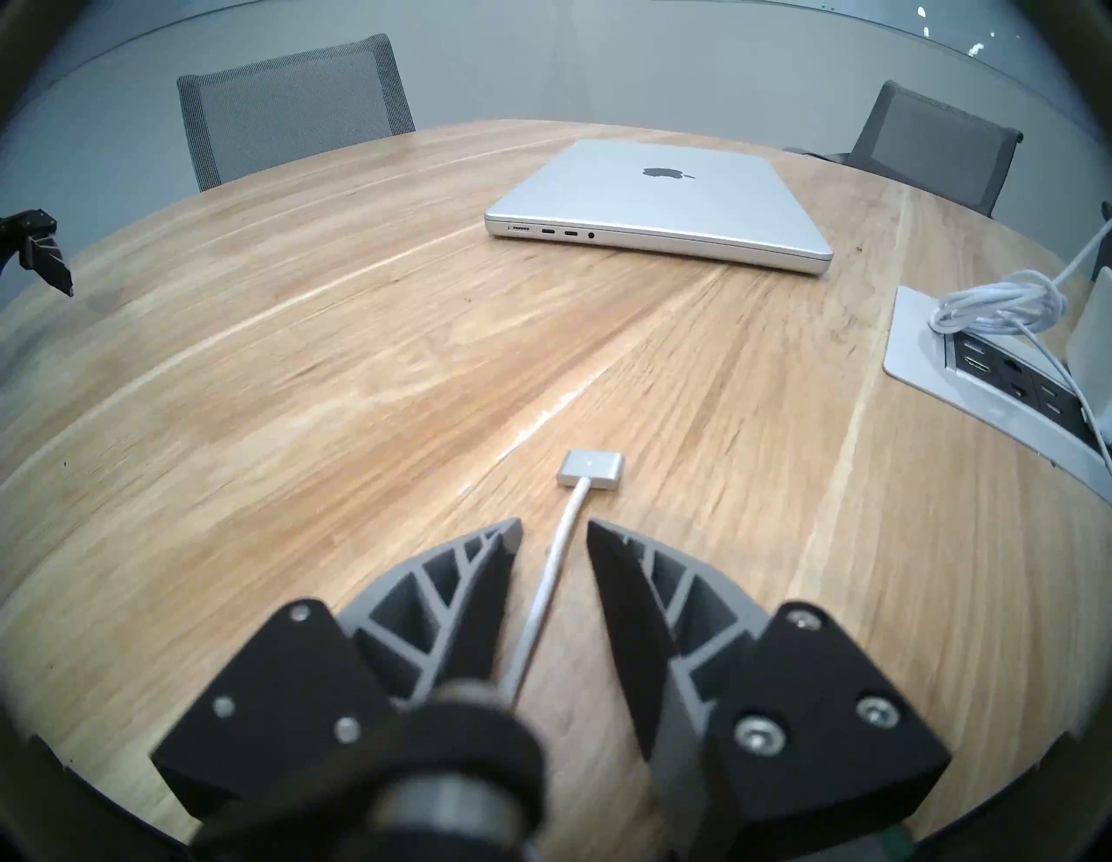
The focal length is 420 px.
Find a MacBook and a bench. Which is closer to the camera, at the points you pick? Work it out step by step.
MacBook: at (663, 199), depth ~ 29.6 cm
Bench: at (360, 384), depth ~ 16.8 cm
Depths: 16.8 < 29.6
Answer: bench
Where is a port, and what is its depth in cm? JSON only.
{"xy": [520, 229], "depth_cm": 26.9}
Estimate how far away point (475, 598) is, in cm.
8.2
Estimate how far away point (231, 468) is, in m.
0.14
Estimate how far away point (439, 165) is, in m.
0.46
